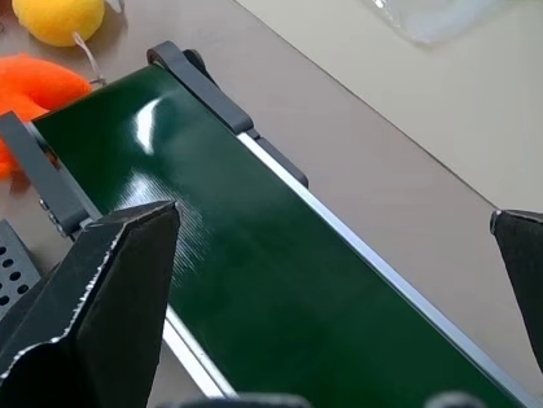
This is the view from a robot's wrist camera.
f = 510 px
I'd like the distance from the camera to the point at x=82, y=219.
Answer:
approximately 24.4 cm
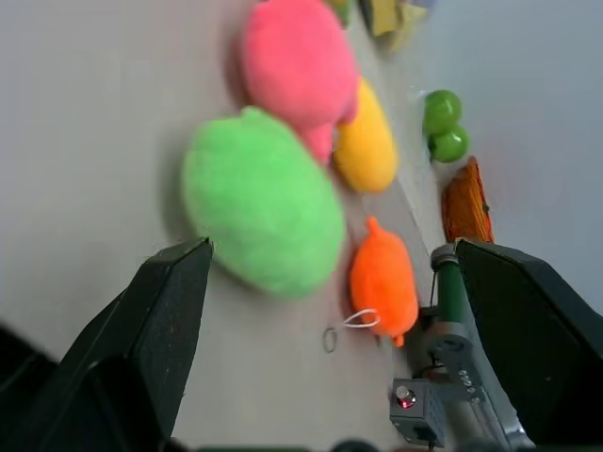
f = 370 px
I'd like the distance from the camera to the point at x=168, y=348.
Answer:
approximately 7.1 cm
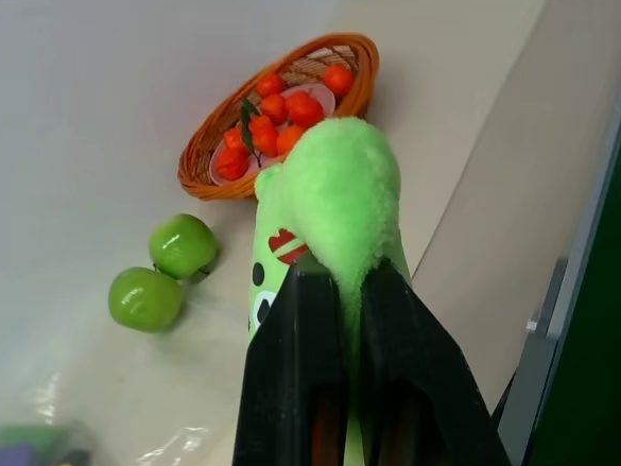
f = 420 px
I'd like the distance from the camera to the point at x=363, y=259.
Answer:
approximately 7.6 cm
